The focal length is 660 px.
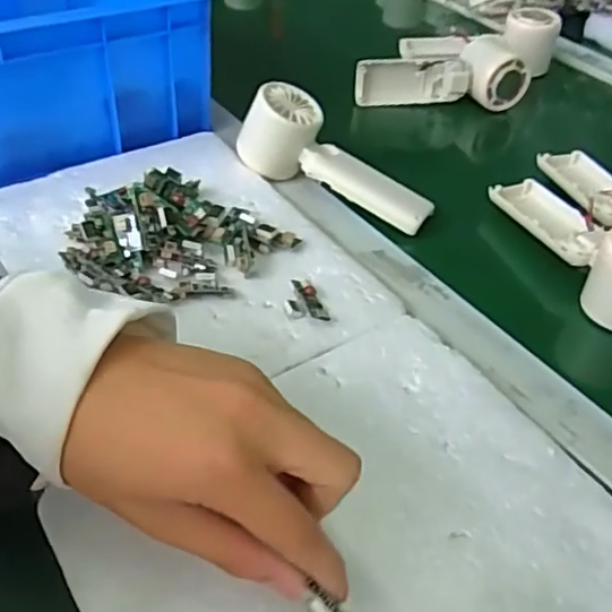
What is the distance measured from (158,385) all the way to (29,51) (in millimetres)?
333

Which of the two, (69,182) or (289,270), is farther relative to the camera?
(69,182)

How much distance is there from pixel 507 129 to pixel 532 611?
516 mm

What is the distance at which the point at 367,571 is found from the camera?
30.0 centimetres

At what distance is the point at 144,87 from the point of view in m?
0.55

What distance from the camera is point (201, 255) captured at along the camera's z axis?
1.473ft

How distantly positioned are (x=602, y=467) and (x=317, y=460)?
197 mm

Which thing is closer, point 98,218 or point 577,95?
point 98,218

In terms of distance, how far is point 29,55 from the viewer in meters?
0.47

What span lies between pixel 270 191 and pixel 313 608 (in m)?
0.35

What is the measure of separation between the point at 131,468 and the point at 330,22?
2.985 feet

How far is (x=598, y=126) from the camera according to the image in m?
0.86

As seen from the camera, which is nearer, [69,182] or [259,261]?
[259,261]

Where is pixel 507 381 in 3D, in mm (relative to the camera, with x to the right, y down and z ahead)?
(122, 46, 400)

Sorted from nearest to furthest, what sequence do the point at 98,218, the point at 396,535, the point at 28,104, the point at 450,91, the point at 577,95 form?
the point at 396,535 → the point at 98,218 → the point at 28,104 → the point at 450,91 → the point at 577,95

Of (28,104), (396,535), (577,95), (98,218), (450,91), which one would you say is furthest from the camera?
(577,95)

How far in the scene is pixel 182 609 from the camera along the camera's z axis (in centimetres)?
28.3

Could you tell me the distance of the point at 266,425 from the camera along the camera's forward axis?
23.9 cm

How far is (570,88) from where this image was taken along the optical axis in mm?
835

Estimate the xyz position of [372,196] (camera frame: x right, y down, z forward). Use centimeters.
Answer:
(5.2, -8.4, 52.2)

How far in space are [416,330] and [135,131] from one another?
12.05 inches

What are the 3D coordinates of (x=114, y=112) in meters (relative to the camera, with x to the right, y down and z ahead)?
(-0.152, -0.152, 0.539)

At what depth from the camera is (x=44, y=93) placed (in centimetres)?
49.4
